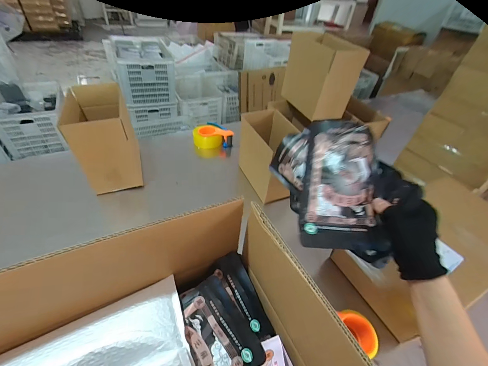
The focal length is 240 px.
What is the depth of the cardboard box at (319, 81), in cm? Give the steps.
Endpoints: (339, 37), (305, 117)
True span: about 29.3 cm
Span in the image = sqrt((339 - 305)^2 + (117 - 37)^2) = 87 px
Distance from the camera = focal length * true span / span in the image = 240 * 29.3 / 87 = 80.8 cm
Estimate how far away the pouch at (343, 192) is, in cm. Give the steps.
Endpoints: (338, 119), (338, 249)
True span: about 19.6 cm
Span in the image = 249 - 119 = 130 px
Distance from the camera = focal length * true span / span in the image = 240 * 19.6 / 130 = 36.2 cm
